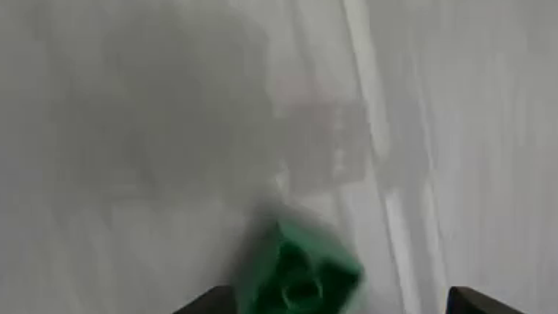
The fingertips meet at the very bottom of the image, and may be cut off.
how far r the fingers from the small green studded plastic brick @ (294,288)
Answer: That's about 5.4 cm.
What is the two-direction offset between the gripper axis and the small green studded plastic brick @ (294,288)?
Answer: The gripper should go 1.2 cm left and 2.2 cm down.
